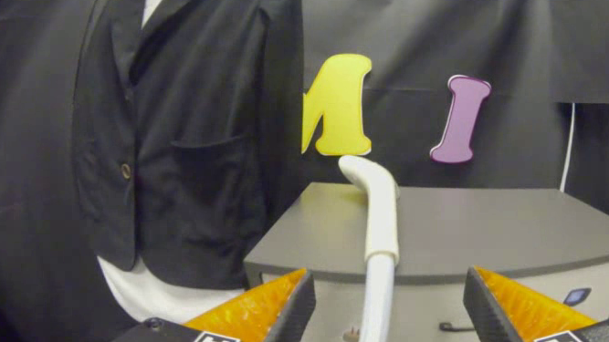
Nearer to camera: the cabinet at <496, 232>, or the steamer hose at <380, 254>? The steamer hose.
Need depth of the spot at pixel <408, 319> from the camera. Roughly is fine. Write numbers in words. Ten inches.
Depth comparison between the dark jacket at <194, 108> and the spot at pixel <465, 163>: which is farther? The spot at pixel <465, 163>.
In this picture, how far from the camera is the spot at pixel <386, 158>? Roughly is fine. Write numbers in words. Twenty-nine inches.
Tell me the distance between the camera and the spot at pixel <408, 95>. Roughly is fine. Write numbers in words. Twenty-six inches.
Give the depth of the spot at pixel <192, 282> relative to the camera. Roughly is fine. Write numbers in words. Fourteen inches.
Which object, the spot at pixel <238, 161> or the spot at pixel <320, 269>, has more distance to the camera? The spot at pixel <238, 161>.
